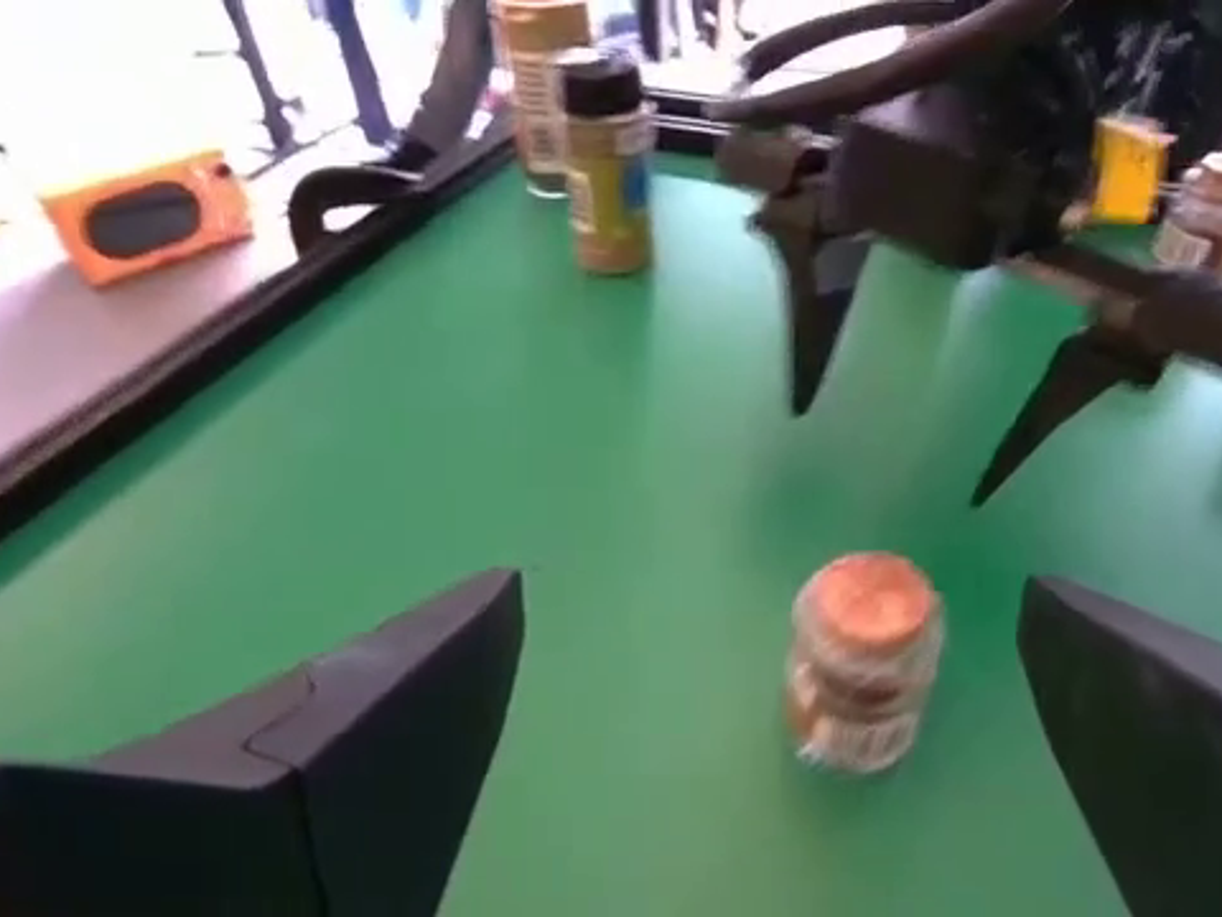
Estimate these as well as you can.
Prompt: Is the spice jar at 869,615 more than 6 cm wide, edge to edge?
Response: No.

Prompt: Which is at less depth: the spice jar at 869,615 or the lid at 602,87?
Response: spice jar

